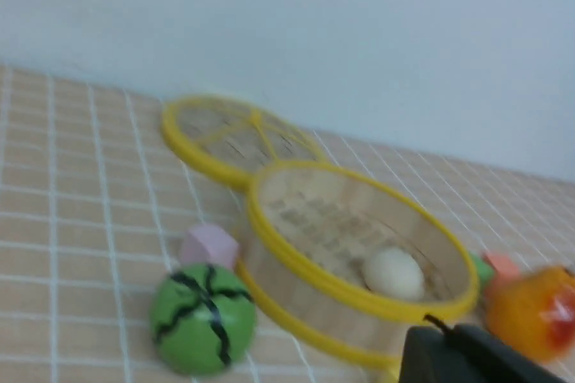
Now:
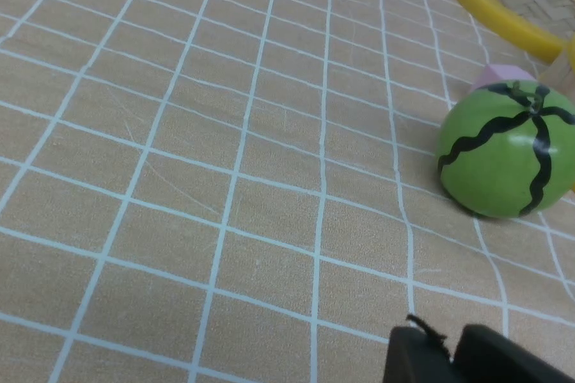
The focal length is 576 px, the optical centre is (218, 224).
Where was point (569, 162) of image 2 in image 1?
[242, 326]
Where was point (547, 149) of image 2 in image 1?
[220, 322]
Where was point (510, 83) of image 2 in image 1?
[186, 272]
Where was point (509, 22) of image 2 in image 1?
[213, 167]
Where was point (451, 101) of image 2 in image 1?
[169, 258]
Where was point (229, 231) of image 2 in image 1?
out of view
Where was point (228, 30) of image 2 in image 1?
out of view
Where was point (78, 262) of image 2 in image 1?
out of view
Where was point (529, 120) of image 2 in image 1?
[202, 303]
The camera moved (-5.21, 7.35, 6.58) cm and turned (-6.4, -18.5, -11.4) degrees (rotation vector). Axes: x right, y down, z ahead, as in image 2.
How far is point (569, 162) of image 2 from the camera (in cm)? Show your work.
In image 1: (242, 326)
Lens distortion: small
Without the rotation = (242, 326) rotated by (6.4, 18.5, 11.4) degrees = (419, 287)
Disparity in x = 419 - 569 = -150 px
Pixels from centre = 419 - 218 = 201 px
Depth = (focal length * move right - pixels from centre * move ahead) / disparity = (576 * (-5.21) - 201 * 6.58) / (-150) = (-3000.96 - 1322.58) / (-150) = -4323.54 / (-150) = 28.8 cm
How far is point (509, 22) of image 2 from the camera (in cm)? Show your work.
In image 1: (213, 167)
Lens distortion: small
Without the rotation = (213, 167) rotated by (6.4, 18.5, 11.4) degrees = (425, 116)
Disparity in y = 116 - 22 = 94 px
Pixels from centre = 116 - 224 = -108 px
Depth = (focal length * move down - pixels from centre * move ahead) / disparity = (576 * 7.35 - (-108) * 6.58) / 94 = (4233.6 - (-710.64)) / 94 = 4944.24 / 94 = 52.6 cm
